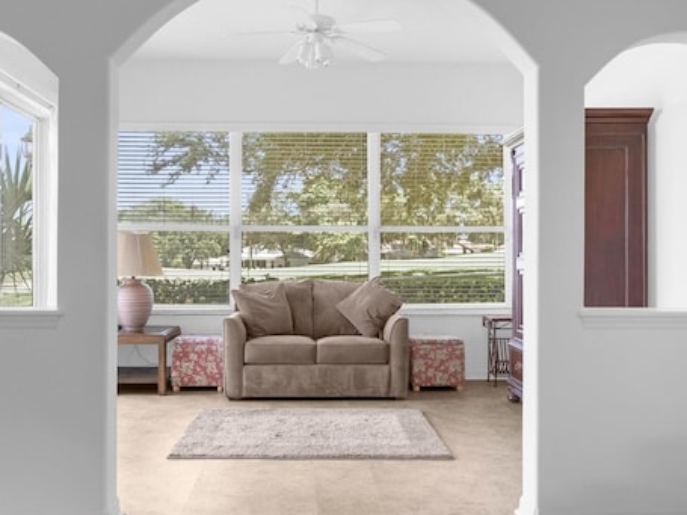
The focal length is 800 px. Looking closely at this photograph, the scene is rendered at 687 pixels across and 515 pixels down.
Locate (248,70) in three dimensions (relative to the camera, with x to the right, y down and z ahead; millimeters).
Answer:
(-891, -1753, 7484)

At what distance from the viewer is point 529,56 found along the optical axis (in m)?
3.58

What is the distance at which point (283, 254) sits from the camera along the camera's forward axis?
7.71m

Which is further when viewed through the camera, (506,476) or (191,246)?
(191,246)

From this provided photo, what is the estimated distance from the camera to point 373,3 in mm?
5835

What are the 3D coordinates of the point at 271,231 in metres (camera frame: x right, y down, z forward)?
(-0.69, -0.25, 7.67)

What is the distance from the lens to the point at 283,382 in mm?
6514

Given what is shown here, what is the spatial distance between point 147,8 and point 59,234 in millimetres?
1061

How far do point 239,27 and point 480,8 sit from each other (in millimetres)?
3249

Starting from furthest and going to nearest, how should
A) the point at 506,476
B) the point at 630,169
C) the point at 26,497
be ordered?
the point at 630,169, the point at 506,476, the point at 26,497

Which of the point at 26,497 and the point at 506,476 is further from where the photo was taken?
the point at 506,476

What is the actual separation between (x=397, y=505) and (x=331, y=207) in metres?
4.20

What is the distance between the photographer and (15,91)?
20.4ft

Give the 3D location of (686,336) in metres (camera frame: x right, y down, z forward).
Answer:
(1.51, 0.35, 3.61)

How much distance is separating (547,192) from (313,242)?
14.1ft

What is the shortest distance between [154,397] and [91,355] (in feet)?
10.8

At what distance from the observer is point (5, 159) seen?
6384 millimetres

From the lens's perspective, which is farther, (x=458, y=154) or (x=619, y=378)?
(x=458, y=154)

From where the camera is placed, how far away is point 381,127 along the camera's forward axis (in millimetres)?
7595

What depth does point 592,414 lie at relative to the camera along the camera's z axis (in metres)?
3.59

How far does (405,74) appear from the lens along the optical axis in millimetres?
7586

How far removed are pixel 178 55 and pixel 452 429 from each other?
4139 mm

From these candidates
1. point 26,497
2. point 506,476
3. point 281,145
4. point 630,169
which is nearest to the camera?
point 26,497
